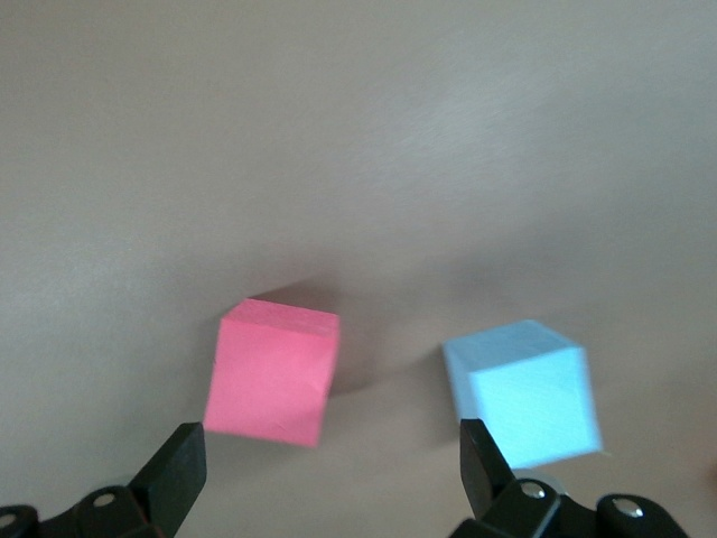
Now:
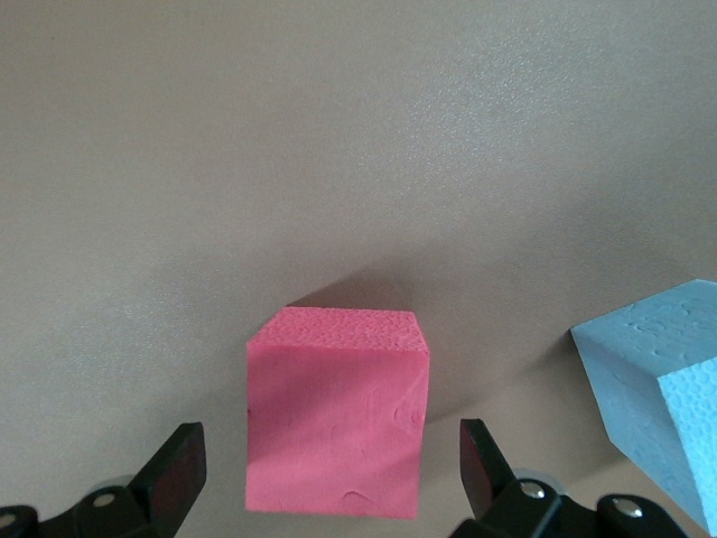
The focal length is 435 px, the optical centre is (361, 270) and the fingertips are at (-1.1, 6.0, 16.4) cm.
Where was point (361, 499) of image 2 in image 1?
[280, 429]
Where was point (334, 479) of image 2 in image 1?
[264, 414]
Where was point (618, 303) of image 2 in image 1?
[475, 328]
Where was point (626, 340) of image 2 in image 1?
[468, 351]
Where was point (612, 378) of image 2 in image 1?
[459, 376]
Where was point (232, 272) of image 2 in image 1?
[211, 268]
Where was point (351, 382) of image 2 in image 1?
[285, 353]
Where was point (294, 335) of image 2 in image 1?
[253, 319]
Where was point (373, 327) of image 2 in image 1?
[307, 321]
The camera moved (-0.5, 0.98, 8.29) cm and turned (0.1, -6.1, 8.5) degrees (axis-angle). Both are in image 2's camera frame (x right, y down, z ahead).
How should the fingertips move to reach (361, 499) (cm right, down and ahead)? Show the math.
Same point in image 1: (280, 429)
Lens distortion: small
With the camera's turn undone = (280, 429) rotated by (-0.1, 6.1, -8.5) degrees = (351, 435)
Disparity in y = 435 - 499 = -64 px
Pixels from centre = 435 - 270 = 165 px
Depth = (focal length * move down - pixels from centre * move ahead) / disparity = (435 * 0.98 - 165 * 8.29) / (-64) = (426.3 - 1367.85) / (-64) = -941.55 / (-64) = 14.7 cm
Right of the camera = (x - centre x) * depth / focal length = (361 - 361) * 14.7 / 435 = 0.0 cm
Down from the camera = (y - centre y) * depth / focal length = (499 - 270) * 14.7 / 435 = 7.7 cm
Offset = (right, down, depth) - fingertips = (0.0, 7.7, 14.7) - (-1.1, 6.0, 16.4) = (1.1, 1.7, -1.7) cm
Between the fingers? maybe
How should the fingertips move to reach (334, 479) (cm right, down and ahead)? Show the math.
Same point in image 1: (264, 414)
Lens distortion: small
With the camera's turn undone = (264, 414) rotated by (-0.1, 6.1, -8.5) degrees = (333, 422)
Disparity in y = 422 - 479 = -57 px
Pixels from centre = 422 - 270 = 152 px
Depth = (focal length * move down - pixels from centre * move ahead) / disparity = (435 * 0.98 - 152 * 8.29) / (-57) = (426.3 - 1260.08) / (-57) = -833.78 / (-57) = 14.6 cm
Right of the camera = (x - centre x) * depth / focal length = (334 - 361) * 14.6 / 435 = -0.9 cm
Down from the camera = (y - centre y) * depth / focal length = (479 - 270) * 14.6 / 435 = 7.0 cm
Offset = (right, down, depth) - fingertips = (-0.9, 7.0, 14.6) - (-1.1, 6.0, 16.4) = (0.2, 1.0, -1.8) cm
Between the fingers? yes
